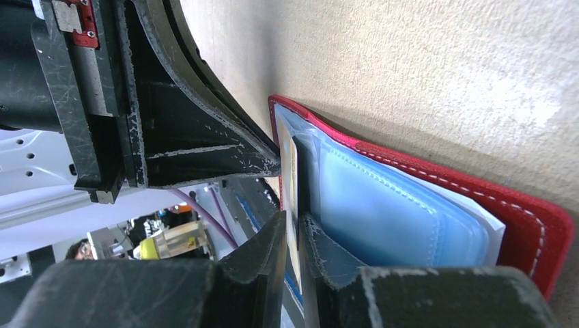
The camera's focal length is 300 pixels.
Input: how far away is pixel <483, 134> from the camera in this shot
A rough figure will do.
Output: 7 centimetres
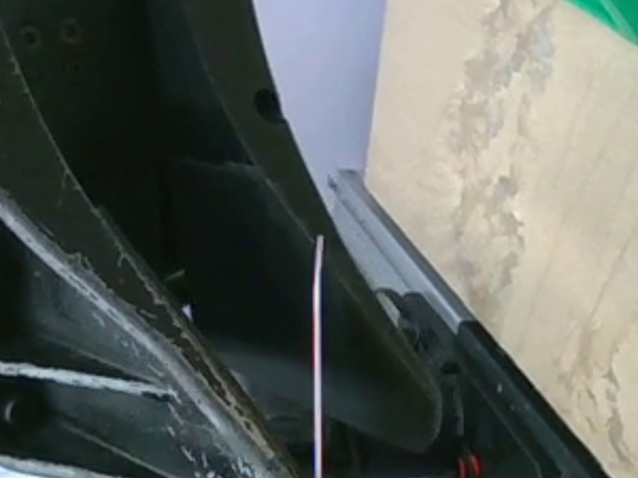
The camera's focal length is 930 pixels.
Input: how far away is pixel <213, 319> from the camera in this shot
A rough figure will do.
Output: 22 centimetres
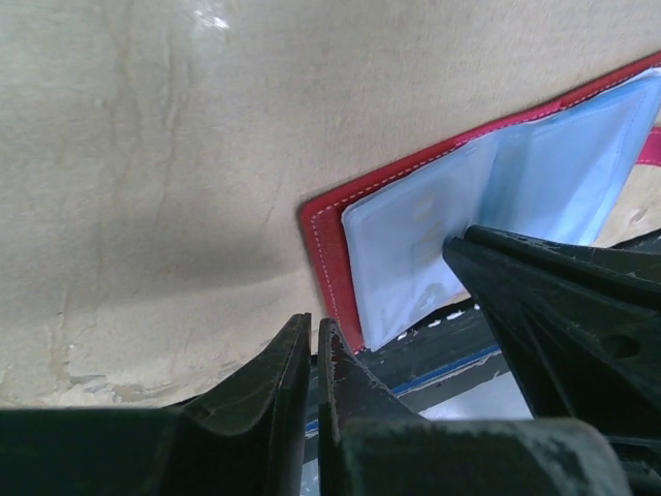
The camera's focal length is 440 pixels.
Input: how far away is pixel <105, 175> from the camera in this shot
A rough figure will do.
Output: 11 centimetres
